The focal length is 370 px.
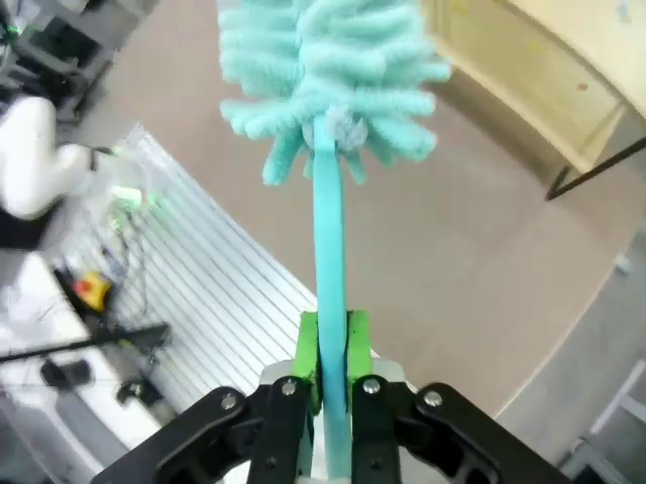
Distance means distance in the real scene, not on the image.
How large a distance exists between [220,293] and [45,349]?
17.76 inches

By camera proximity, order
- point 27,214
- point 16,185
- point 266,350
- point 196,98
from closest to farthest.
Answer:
point 16,185
point 27,214
point 196,98
point 266,350

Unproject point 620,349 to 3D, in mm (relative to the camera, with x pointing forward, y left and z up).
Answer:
(1202, -1342, -451)

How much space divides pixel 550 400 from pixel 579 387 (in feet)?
0.505

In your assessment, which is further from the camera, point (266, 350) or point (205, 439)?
point (266, 350)

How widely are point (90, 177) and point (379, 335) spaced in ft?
2.343

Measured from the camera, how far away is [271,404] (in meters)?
0.095

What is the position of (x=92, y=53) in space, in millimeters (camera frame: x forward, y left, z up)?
(1745, 1459, 1240)

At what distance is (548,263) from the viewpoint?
21.28 inches

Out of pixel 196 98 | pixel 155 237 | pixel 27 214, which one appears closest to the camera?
pixel 27 214

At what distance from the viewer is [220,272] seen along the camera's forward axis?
82.9 cm

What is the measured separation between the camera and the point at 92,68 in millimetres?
1797

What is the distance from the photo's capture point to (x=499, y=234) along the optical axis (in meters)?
0.564

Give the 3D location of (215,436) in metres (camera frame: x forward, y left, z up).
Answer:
(0.089, 0.030, -0.052)

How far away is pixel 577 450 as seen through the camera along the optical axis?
114.6cm

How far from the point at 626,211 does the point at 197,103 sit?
888 millimetres

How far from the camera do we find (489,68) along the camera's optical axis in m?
0.427

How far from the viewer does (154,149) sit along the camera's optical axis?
35.20 inches

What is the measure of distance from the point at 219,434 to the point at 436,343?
54.8 cm

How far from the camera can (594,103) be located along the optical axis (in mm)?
388

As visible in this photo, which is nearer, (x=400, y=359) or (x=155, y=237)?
(x=400, y=359)

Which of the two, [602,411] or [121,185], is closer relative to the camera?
[121,185]

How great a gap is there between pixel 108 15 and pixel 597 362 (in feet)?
12.081
